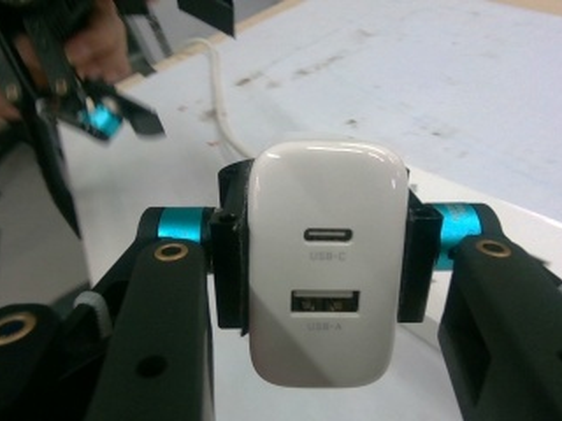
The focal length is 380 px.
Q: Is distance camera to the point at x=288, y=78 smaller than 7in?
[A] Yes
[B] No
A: [B] No
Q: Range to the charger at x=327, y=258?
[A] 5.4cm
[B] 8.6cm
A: [B] 8.6cm
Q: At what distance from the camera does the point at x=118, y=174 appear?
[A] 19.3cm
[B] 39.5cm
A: [B] 39.5cm
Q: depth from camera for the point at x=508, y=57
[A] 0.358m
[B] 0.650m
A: [A] 0.358m
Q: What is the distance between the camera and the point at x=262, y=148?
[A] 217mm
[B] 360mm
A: [B] 360mm
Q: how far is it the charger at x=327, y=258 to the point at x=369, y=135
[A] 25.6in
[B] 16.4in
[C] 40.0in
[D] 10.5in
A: [D] 10.5in
